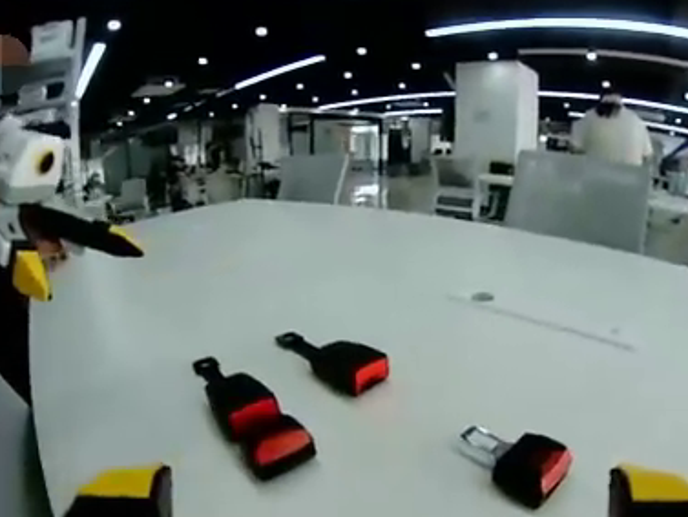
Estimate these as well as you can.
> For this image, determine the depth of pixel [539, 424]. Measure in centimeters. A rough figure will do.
28 centimeters
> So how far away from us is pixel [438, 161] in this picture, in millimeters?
3407 millimeters
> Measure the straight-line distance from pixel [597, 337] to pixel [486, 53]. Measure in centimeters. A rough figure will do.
566 centimeters
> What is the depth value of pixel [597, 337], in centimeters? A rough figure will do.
42 centimeters
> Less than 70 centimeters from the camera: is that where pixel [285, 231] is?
No
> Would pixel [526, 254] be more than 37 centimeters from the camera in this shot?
Yes
